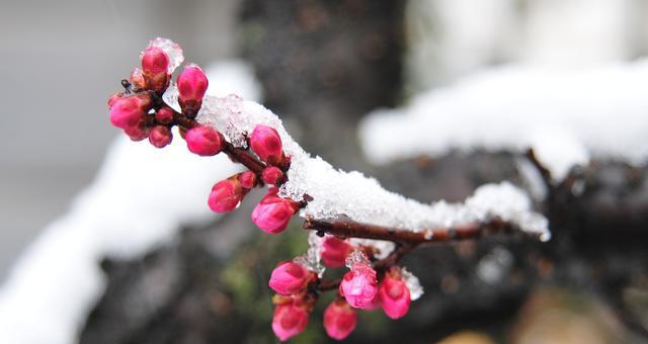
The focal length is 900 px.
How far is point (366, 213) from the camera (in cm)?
16.7
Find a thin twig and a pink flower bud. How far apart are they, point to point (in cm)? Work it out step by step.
Thin twig: pixel (408, 234), depth ≈ 16.8 cm
Pink flower bud: pixel (191, 89), depth ≈ 15.3 cm
Gap in the image plane ≈ 4.6 cm
Depth gap = 16.8 − 15.3 = 1.5 cm
Straight-line distance = √(gap in the image plane² + depth gap²) = √(4.6² + 1.5²) = 4.8 cm
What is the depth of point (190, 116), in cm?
15.7
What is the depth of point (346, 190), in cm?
16.5
